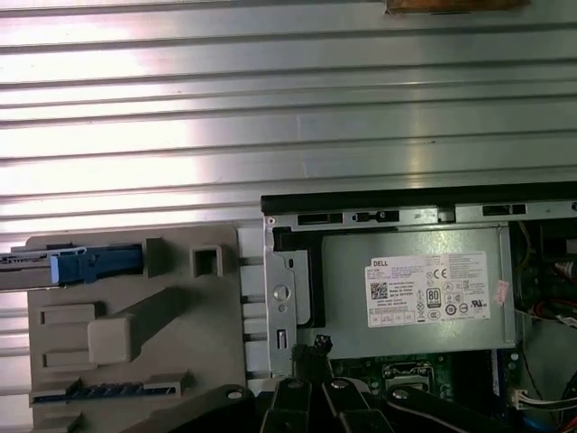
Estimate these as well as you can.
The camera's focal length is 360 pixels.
The z-distance from the camera to the spot at pixel (216, 383) is 0.364 m.
The distance from the camera to the disk seen at (81, 263) is 0.230 m.
The segment joining the spot at pixel (53, 67) and the disk seen at (81, 263) has a length of 0.267 m.
The spot at pixel (434, 47) is at a depth of 0.386 m.
Along the camera's viewing axis, the spot at pixel (53, 67) is 0.375 m out.
In the real scene, the spot at pixel (117, 188) and the spot at pixel (261, 311) are separated by 0.199 m, point to point.
The spot at pixel (277, 100) sits 0.380 m from the camera.
